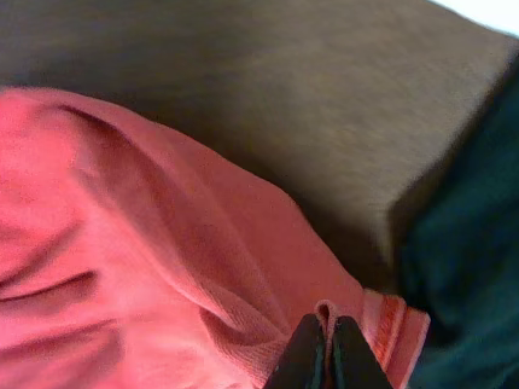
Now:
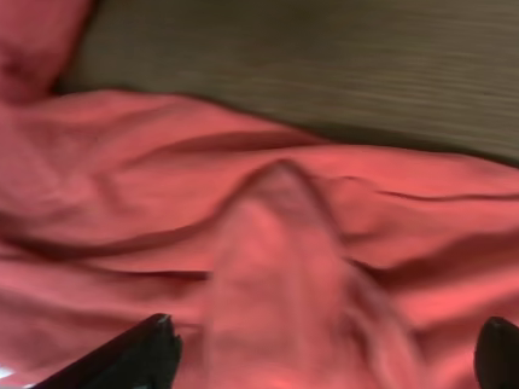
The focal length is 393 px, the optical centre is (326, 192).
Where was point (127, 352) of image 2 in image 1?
on the gripper
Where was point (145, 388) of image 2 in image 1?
on the gripper
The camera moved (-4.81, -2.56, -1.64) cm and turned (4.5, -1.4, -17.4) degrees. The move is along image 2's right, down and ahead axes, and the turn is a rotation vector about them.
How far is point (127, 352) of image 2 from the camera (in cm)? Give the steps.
Same point in image 1: it moves with the camera, so can't triangulate
Depth ≈ 7.2 cm
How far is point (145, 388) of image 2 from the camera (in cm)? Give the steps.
Same point in image 1: it moves with the camera, so can't triangulate
Depth ≈ 8.0 cm
